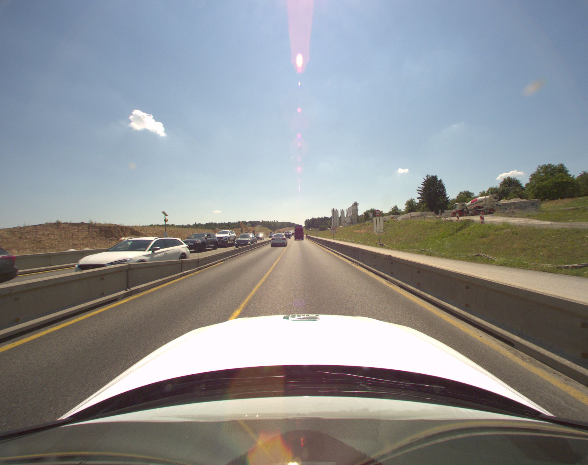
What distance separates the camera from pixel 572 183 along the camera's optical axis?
64785 mm

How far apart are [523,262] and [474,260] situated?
2115 mm

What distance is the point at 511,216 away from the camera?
26.4 meters

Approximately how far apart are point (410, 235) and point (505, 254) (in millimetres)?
15182

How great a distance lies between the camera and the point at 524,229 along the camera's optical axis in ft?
51.6

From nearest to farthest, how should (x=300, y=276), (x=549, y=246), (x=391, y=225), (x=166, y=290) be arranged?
(x=166, y=290) → (x=300, y=276) → (x=549, y=246) → (x=391, y=225)

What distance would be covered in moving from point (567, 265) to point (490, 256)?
326cm

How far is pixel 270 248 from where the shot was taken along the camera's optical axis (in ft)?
71.9

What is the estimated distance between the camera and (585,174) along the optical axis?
215 ft

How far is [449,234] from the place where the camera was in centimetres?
2211

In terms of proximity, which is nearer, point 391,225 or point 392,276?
point 392,276

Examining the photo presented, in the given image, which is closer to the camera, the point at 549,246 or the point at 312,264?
the point at 312,264

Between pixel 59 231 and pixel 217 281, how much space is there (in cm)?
6080

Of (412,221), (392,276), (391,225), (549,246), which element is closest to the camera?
(392,276)

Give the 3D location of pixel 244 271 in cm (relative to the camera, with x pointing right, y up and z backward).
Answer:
(-214, -162, -886)

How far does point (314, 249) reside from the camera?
19796mm

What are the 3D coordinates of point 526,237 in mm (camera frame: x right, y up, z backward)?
(14933, -379, -14356)

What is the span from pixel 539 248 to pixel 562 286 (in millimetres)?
9130

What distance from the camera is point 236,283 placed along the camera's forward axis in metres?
6.60

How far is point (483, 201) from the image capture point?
144 feet

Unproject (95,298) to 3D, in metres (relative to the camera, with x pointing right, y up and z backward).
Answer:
(-4.34, -1.42, -4.72)

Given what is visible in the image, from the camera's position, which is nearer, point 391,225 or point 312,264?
point 312,264

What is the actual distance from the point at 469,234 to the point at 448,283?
65.4ft
